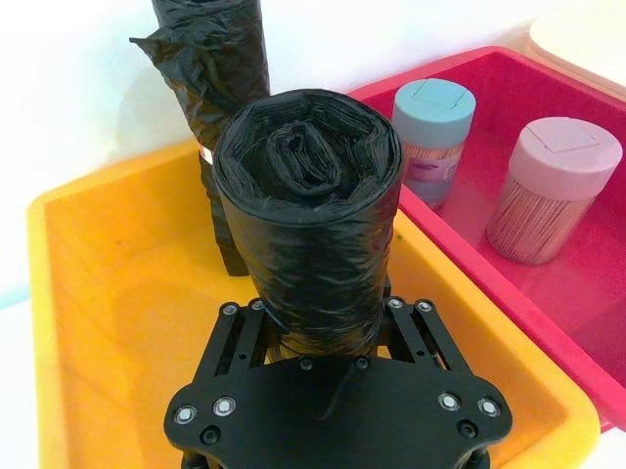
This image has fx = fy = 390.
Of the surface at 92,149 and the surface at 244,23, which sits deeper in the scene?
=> the surface at 92,149
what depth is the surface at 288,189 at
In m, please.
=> 0.105 m
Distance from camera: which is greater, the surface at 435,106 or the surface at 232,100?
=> the surface at 435,106
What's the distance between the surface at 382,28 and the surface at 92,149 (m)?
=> 0.211 m
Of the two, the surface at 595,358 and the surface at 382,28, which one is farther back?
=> the surface at 382,28
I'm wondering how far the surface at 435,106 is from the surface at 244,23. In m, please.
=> 0.133 m
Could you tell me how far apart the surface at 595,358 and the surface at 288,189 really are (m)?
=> 0.213 m
